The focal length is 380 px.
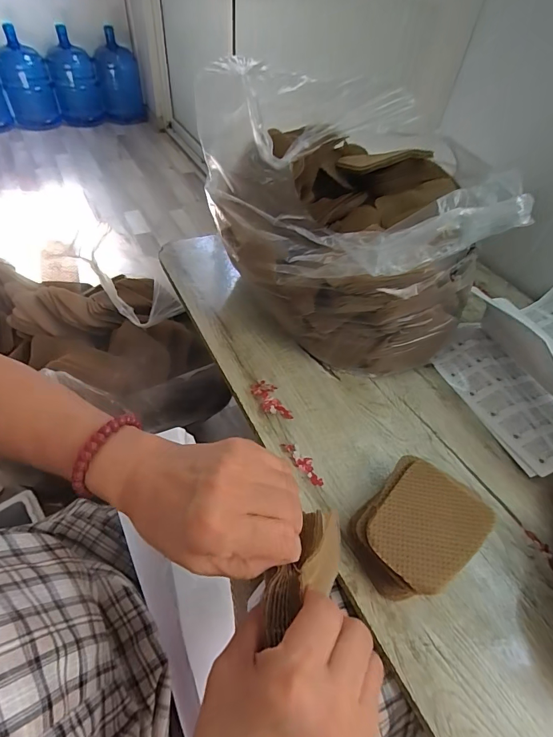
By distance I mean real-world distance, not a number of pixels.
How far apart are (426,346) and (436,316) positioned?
5.3cm

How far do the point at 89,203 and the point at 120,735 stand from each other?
2580mm

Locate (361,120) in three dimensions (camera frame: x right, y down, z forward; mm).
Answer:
(119, -347, 534)

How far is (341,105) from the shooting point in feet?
1.75

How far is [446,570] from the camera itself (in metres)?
0.36

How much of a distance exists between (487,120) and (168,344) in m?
0.94

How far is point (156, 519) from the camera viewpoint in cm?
23.4

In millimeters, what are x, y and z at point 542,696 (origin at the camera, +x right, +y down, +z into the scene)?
(236, 291, 339)

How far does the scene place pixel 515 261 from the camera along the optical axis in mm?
753

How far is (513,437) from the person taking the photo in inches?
20.08

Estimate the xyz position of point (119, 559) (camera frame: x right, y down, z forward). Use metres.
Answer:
(-0.157, 0.192, 0.383)

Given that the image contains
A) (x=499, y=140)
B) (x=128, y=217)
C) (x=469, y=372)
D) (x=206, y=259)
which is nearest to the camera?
(x=469, y=372)

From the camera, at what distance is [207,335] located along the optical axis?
0.59m

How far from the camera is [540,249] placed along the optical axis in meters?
0.72

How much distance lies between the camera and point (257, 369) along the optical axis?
1.833 ft

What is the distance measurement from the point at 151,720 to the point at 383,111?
710mm

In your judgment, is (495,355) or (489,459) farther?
(495,355)

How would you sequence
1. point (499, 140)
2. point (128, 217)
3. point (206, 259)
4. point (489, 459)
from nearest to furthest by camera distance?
point (489, 459)
point (206, 259)
point (499, 140)
point (128, 217)

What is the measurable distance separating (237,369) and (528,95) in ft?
3.18

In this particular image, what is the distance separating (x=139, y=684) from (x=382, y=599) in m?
0.23

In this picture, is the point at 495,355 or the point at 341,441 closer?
the point at 341,441

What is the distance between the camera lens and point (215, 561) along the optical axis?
0.23 m
